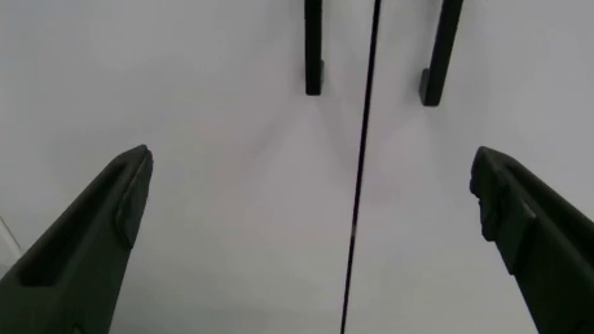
* **the spot at pixel (423, 281) vs the cabinet fronts at (197, 66) nearer:** cabinet fronts at (197, 66)
* **depth offset the spot at pixel (576, 187) relative to the spot at pixel (502, 175) (centimeters):** 23
* **the spot at pixel (504, 220) depth (centimeters):** 11
* **camera range to the spot at pixel (316, 5) (centimeters):** 26
* **depth to the spot at pixel (220, 60) (centimeters):** 31
* **the spot at pixel (137, 58) camera range (centimeters):** 32
